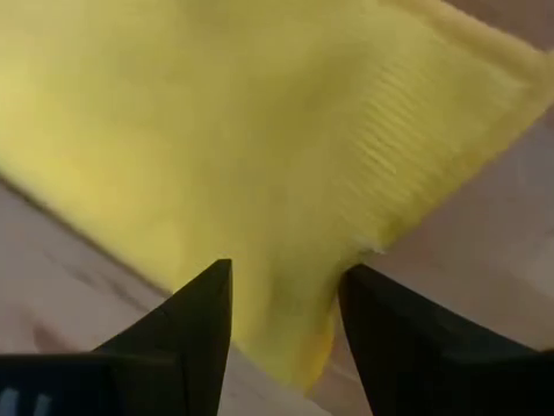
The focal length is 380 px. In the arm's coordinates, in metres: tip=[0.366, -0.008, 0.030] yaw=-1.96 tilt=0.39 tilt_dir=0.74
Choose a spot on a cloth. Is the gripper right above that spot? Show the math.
Cloth: at (281, 138)
Where the gripper would land: (305, 256)
Error right in the image ≈ -0.011 m
Error up in the image ≈ 0.038 m
Image right, in the arm's axes = (cos(yaw), sin(yaw)) = (cos(-1.96), sin(-1.96)) = (-0.379, -0.925)
Image up, in the arm's axes = (-sin(yaw), cos(yaw)) = (0.925, -0.379)
Move = error right × image right + error up × image up = -0.011 × (-0.379, -0.925) + 0.038 × (0.925, -0.379) = (0.039, -0.004) m
Target = tip + move = (0.366, -0.008) + (0.039, -0.004) = (0.405, -0.012) m
Distance to move = √(0.039² + (-0.004)²) = 0.039 m
Lined up (within 0.02 m)? 0.039 ≥ 0.02, so no
